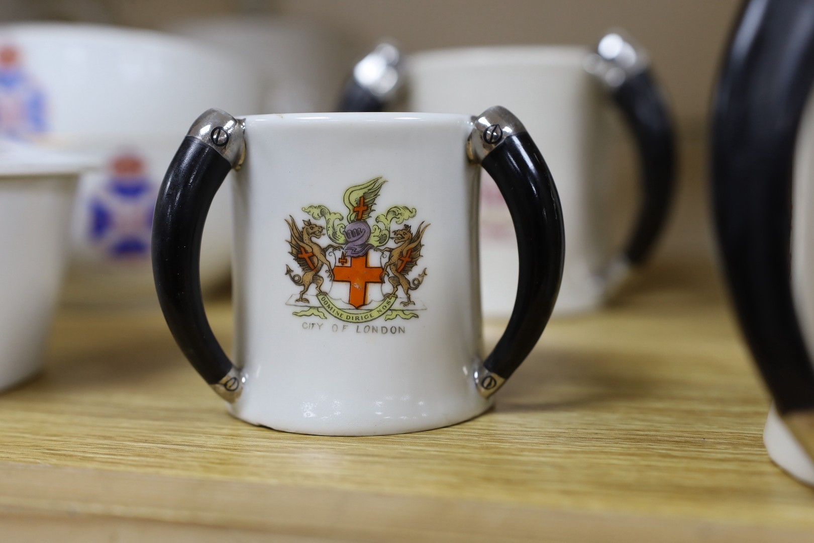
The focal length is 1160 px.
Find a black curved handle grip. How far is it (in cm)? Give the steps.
Pixel: (186, 244)
Opposite edges: (201, 376), (206, 112)
Span in the image = sqrt((206 - 201)**2 + (376 - 112)**2) = 264 px
True span ~ 4.6 cm
Depth = focal length * true span / span in the image = 1160 * 4.6 / 264 = 20.2 cm
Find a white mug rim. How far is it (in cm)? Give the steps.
Pixel: (361, 116)
Opposite edges: (235, 116), (476, 111)
Span in the image = sqrt((476 - 235)**2 + (116 - 111)**2) = 241 px
True span ~ 4.2 cm
Depth = focal length * true span / span in the image = 1160 * 4.2 / 241 = 20.2 cm
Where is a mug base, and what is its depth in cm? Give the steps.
Pixel: (366, 428)
Opposite edges: (233, 416), (492, 406)
Span in the image = sqrt((492 - 233)**2 + (416 - 406)**2) = 259 px
True span ~ 4.6 cm
Depth = focal length * true span / span in the image = 1160 * 4.6 / 259 = 20.6 cm
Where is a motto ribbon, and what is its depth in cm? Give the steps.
Pixel: (355, 315)
Opposite edges: (322, 306), (388, 310)
Span in the image = sqrt((388 - 322)**2 + (310 - 306)**2) = 66 px
True span ~ 1.2 cm
Depth = focal length * true span / span in the image = 1160 * 1.2 / 66 = 21.1 cm
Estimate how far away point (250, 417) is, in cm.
21.2
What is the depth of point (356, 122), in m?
0.199
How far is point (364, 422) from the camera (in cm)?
20.4
